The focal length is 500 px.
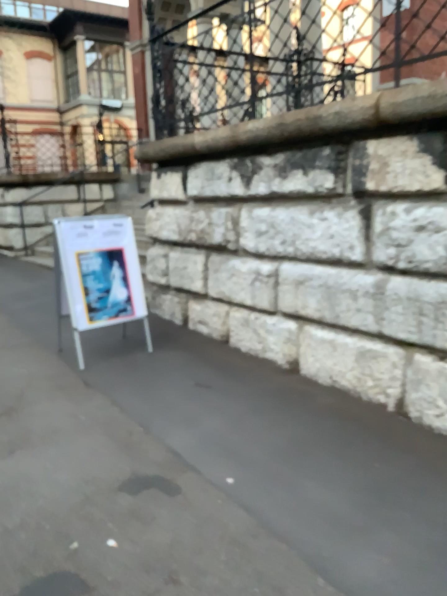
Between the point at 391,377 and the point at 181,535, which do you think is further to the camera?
the point at 391,377

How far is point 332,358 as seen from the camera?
349 centimetres

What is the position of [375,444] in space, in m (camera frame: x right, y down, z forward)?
(0.83, 0.84, 2.75)

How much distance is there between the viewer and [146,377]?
378 cm

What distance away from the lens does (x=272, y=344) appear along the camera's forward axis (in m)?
3.96

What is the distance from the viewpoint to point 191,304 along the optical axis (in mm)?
4879

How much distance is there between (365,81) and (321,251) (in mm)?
1111

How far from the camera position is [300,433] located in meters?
2.89

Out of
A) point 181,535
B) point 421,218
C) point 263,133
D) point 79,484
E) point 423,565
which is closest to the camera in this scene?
point 423,565

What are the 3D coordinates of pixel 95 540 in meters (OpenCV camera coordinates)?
(-0.52, 1.03, 2.08)

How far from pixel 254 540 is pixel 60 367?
242 centimetres

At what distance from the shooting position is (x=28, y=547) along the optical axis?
2.04 m

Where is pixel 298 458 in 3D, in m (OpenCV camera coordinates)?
(0.39, 0.87, 2.63)

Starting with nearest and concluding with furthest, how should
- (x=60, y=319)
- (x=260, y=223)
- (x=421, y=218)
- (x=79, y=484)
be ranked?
(x=79, y=484), (x=421, y=218), (x=260, y=223), (x=60, y=319)

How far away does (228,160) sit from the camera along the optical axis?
4320mm

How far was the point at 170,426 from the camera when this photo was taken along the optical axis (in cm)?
301

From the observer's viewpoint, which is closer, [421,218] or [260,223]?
[421,218]

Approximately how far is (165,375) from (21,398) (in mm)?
1021

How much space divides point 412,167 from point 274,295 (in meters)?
1.42

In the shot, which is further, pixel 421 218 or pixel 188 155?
pixel 188 155

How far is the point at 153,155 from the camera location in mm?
4973

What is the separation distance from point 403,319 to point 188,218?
8.18 ft

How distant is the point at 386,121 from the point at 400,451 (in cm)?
186
